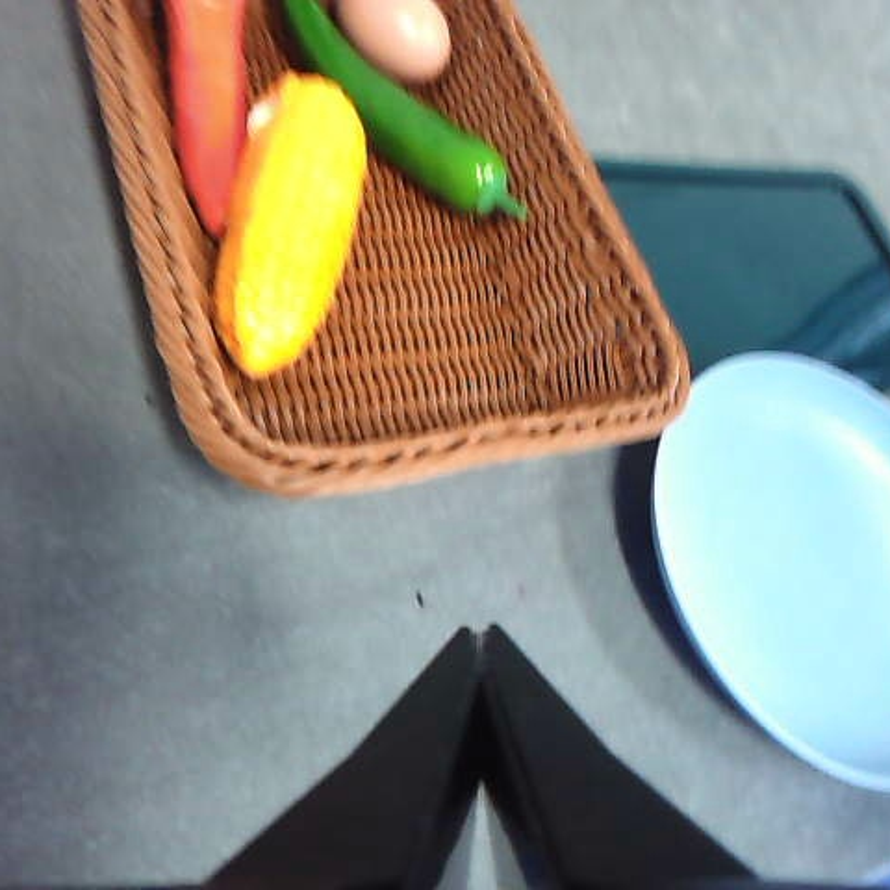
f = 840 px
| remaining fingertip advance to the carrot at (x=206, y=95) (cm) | 25.3 |
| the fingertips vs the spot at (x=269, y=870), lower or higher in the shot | higher |
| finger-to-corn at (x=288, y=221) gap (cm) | 22.1 |
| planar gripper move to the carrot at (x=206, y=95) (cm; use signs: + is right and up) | [-10.8, +8.4] |
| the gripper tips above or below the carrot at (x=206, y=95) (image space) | below |
